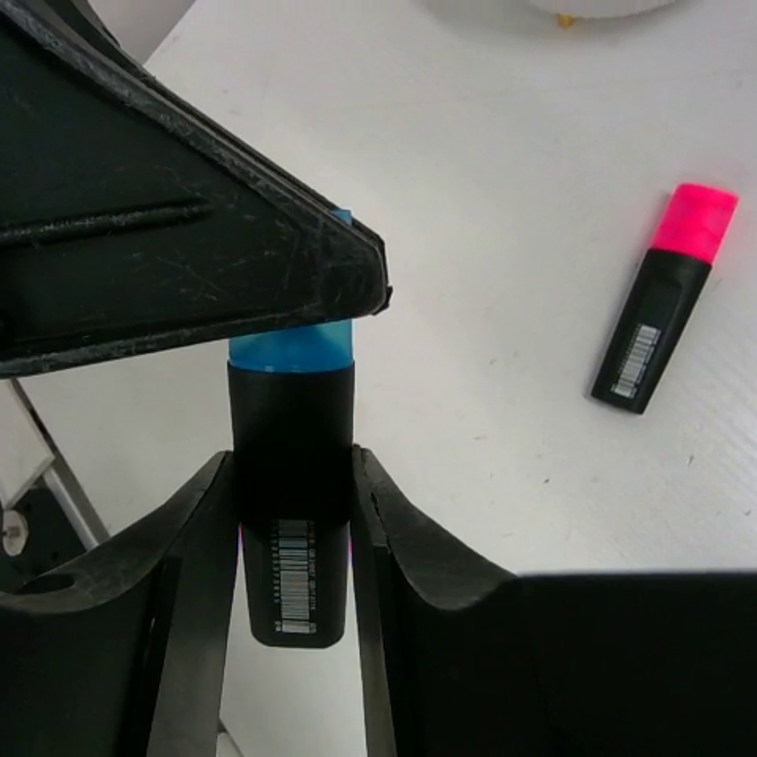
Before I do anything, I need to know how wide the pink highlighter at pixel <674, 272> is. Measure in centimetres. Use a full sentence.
The estimated width of the pink highlighter at pixel <674, 272> is 2.6 cm.

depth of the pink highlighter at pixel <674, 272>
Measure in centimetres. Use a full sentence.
In camera coordinates, the pink highlighter at pixel <674, 272> has a depth of 27.2 cm.

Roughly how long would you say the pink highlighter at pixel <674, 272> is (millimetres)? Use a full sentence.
A ruler laid along the pink highlighter at pixel <674, 272> would read about 104 mm.

